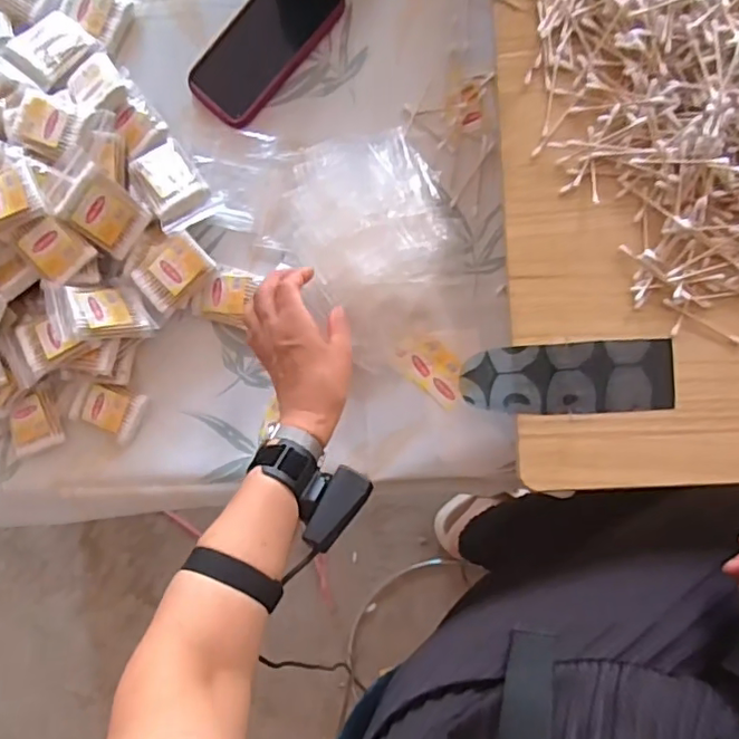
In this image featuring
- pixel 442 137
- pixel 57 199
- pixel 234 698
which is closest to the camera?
pixel 234 698

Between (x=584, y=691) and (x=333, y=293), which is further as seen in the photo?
(x=333, y=293)

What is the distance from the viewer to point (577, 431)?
0.549 metres

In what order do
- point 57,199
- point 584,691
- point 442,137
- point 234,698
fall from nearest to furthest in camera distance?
1. point 234,698
2. point 584,691
3. point 57,199
4. point 442,137

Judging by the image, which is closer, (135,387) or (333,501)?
(333,501)

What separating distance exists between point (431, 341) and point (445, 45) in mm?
303

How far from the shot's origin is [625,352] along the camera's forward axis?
0.564m

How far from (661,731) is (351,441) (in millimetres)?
352

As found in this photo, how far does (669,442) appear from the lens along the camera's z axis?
55.0cm

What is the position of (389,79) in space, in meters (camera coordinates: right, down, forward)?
(0.017, -0.293, 0.687)

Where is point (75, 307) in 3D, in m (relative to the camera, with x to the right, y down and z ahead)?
(-0.281, -0.057, 0.584)

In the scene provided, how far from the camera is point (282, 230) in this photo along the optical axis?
2.169ft

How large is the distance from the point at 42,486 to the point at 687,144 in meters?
0.677

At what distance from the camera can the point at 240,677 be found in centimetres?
40.1

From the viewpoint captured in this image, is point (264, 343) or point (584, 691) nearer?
point (584, 691)

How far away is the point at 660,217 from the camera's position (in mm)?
571

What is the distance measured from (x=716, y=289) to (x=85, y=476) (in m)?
0.634

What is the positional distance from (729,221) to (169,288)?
504 millimetres

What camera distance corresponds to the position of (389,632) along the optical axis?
3.430 ft

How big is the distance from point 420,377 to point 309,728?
78.9 centimetres

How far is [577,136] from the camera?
1.943 feet

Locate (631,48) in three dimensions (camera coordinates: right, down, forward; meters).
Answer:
(0.217, -0.264, 0.579)

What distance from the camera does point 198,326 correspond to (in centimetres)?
65.5
